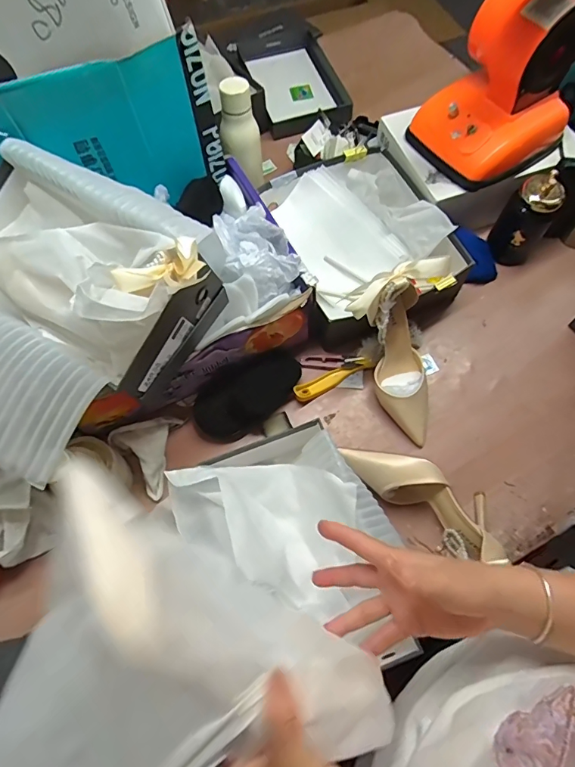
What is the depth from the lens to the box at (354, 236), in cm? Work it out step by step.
Edges: (302, 168), (369, 331)
Actual span across the view ≈ 30.8 cm
Span in the image = √((369 − 302)² + (331 − 168)²) = 176 px
Focal length ≈ 440 px
Depth = focal length × actual span ÷ span in the image = 440 × 30.8 ÷ 176 = 77.0 cm
